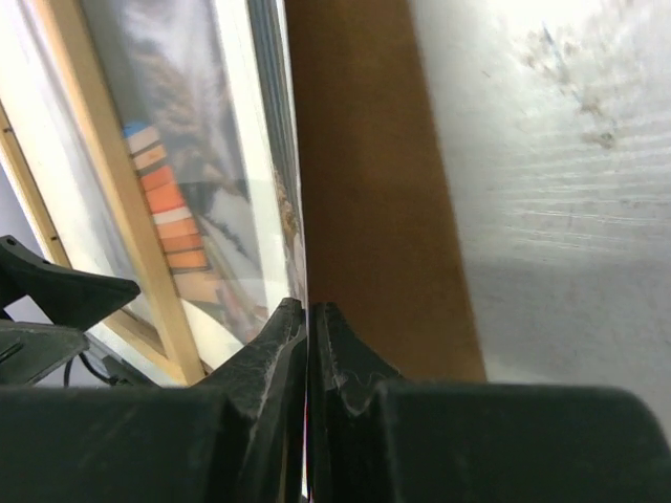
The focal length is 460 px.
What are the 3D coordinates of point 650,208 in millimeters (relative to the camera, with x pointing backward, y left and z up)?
(-101, -68, 9)

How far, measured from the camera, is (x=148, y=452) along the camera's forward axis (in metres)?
0.030

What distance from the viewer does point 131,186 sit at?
280 millimetres

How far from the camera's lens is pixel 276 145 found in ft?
0.565

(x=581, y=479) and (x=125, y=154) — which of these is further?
(x=125, y=154)

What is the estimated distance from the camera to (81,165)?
1.168 ft

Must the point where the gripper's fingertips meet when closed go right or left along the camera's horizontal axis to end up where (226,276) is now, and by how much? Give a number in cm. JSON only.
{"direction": "left", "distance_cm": 5.0}

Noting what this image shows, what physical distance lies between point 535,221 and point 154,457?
0.112 m

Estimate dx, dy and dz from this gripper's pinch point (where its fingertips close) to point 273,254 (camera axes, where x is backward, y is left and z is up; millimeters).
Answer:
(-57, 19, 17)

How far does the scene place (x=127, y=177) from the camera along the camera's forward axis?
0.914ft

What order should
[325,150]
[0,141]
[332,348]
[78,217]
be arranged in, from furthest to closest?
[0,141] > [78,217] > [325,150] > [332,348]

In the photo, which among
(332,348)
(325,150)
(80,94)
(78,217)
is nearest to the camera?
(332,348)

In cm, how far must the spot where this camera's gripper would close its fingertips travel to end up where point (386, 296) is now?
3.4

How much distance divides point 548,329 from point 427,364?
2.01 inches

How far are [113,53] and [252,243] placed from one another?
13.1cm

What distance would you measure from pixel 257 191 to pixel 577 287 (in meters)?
0.127

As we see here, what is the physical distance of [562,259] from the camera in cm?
11.9

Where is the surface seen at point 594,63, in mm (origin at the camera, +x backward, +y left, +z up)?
(-97, -55, 40)

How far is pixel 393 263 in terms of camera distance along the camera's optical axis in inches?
6.29

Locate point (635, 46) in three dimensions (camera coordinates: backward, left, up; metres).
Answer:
(-0.091, -0.059, 0.041)

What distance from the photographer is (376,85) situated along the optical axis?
0.137m

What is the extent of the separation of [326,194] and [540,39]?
88 mm

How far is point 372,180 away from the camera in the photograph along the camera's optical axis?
0.152m

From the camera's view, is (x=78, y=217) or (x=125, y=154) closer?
(x=125, y=154)

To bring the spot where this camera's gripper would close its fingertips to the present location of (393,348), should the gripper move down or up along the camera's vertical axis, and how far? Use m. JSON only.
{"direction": "down", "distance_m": 0.019}

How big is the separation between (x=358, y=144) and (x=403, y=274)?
4.7cm

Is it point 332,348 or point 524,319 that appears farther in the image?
point 524,319
